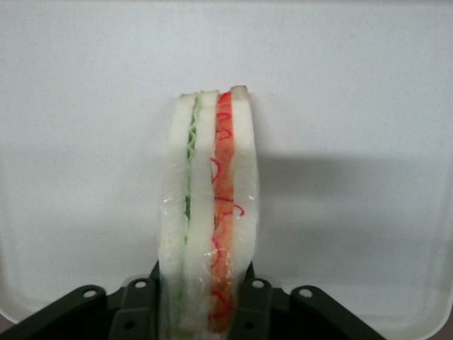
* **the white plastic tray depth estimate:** 19.7 cm.
